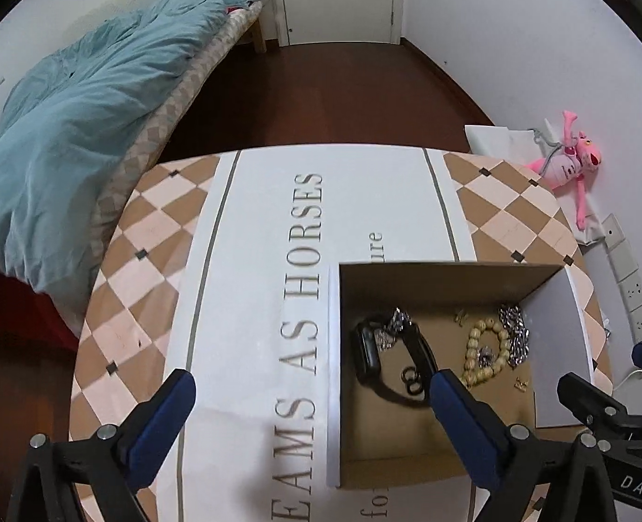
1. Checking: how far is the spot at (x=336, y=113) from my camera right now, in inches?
About 45.0in
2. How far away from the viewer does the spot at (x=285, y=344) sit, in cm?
About 20.6cm
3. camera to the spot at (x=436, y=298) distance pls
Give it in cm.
About 19.7cm
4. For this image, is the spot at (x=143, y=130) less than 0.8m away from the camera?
Yes
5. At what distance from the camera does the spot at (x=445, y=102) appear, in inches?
About 48.2in
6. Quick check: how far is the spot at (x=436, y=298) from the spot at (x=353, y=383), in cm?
About 8.6cm
